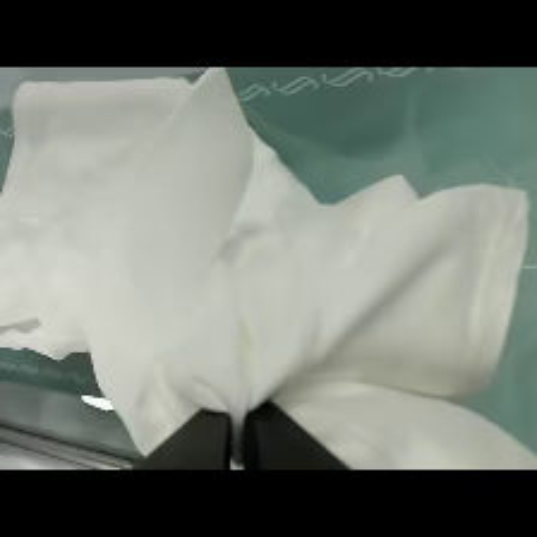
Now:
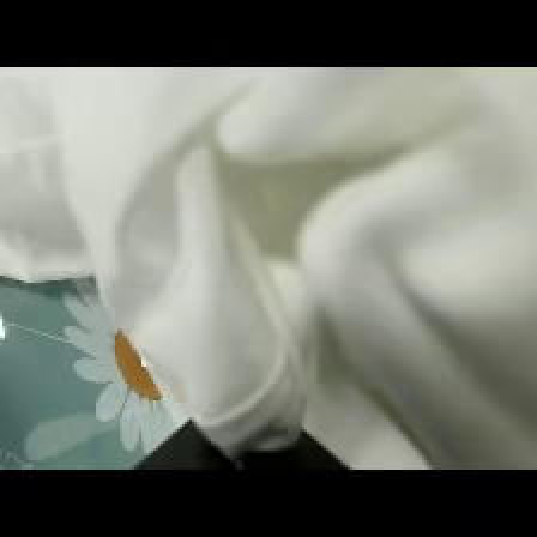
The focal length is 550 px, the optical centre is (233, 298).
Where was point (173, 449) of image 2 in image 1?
on the gripper
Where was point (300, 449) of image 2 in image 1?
on the gripper
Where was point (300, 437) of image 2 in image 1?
on the gripper
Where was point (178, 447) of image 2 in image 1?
on the gripper
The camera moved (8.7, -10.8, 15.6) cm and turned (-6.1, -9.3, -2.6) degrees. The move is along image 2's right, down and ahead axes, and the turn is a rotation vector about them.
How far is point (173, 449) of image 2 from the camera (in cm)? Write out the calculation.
Same point in image 1: it moves with the camera, so can't triangulate
Estimated depth ≈ 14.2 cm
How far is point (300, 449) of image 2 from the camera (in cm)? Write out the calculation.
Same point in image 1: it moves with the camera, so can't triangulate
Estimated depth ≈ 14.2 cm
